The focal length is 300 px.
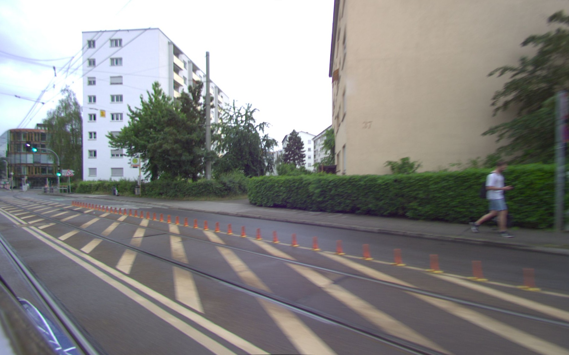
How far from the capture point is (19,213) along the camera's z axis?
50.0 feet

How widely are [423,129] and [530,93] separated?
4171mm

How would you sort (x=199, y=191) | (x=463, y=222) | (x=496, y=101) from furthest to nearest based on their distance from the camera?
(x=199, y=191), (x=496, y=101), (x=463, y=222)

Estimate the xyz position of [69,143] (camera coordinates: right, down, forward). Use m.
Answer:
(-35.33, -5.47, 49.51)

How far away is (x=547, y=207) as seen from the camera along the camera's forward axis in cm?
800

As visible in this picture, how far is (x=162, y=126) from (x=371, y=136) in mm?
21452

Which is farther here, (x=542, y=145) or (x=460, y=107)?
(x=460, y=107)

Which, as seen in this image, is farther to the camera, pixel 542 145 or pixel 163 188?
pixel 163 188

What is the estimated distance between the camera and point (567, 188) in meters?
6.41

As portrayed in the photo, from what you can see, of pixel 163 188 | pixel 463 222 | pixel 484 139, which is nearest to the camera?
pixel 463 222

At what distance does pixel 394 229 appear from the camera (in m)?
8.75

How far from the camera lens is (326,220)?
1073 centimetres

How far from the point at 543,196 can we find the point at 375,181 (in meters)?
4.76

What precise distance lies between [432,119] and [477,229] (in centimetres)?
609

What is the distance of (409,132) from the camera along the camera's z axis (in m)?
12.8

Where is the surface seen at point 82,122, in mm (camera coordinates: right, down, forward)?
(-34101, -9057, 51081)

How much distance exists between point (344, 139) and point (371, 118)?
5.83 feet

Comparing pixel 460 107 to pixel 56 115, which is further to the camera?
pixel 56 115

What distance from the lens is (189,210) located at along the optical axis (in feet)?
53.4

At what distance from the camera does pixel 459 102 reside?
41.1 ft

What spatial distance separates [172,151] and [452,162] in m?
17.3

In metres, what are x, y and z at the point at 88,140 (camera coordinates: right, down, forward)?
(-29.91, -5.44, 46.23)

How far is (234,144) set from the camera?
31833 mm
